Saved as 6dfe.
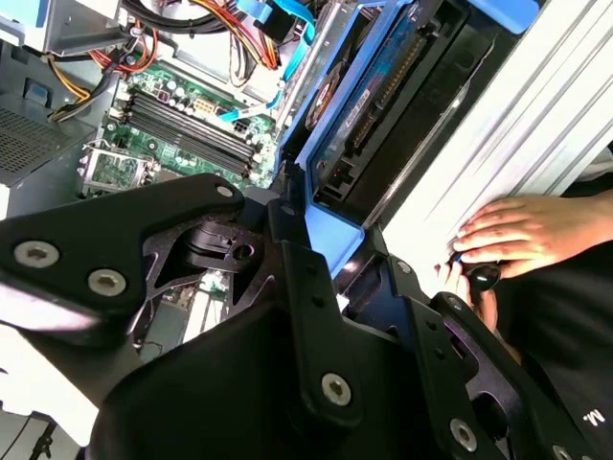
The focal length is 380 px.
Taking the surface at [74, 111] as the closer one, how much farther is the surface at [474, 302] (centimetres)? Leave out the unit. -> 12.5
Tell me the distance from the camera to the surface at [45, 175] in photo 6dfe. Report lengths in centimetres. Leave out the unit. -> 32.3
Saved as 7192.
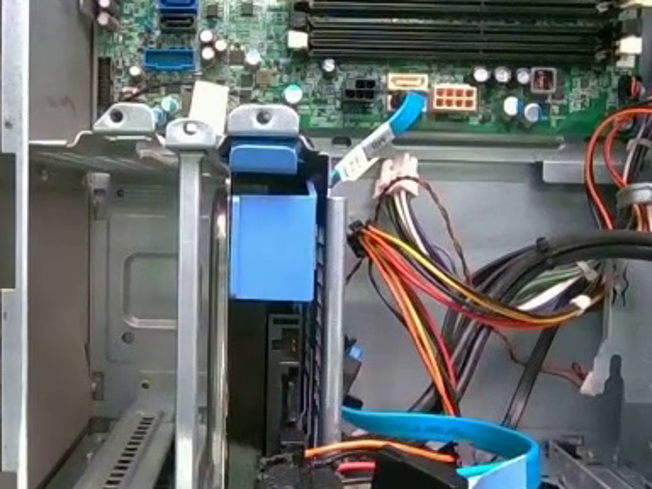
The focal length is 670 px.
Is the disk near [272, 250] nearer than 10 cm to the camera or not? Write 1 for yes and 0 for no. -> 0
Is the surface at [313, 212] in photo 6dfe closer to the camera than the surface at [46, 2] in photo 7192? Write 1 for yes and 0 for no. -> 1
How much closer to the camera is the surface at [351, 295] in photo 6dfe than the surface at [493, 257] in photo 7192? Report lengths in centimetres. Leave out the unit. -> 19.9
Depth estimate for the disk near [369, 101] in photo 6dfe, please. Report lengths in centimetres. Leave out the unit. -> 12.7
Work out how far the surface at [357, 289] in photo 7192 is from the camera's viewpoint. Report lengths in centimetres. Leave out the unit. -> 32.6
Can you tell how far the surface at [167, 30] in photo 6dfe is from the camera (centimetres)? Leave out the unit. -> 30.3
